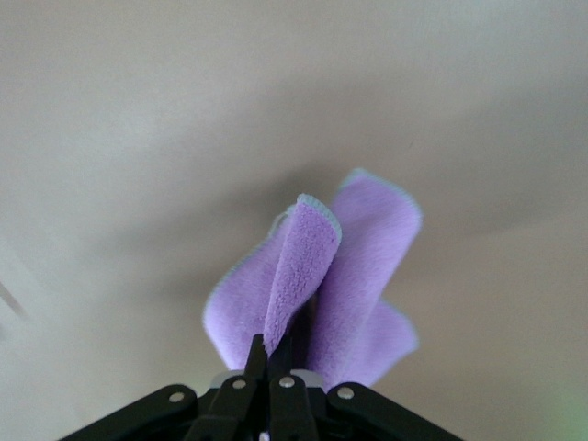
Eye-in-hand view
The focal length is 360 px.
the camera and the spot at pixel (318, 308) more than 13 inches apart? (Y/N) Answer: N
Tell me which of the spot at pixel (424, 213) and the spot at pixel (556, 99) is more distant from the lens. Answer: the spot at pixel (424, 213)
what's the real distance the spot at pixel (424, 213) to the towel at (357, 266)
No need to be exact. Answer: 11 inches
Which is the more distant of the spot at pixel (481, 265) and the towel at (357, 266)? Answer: the spot at pixel (481, 265)
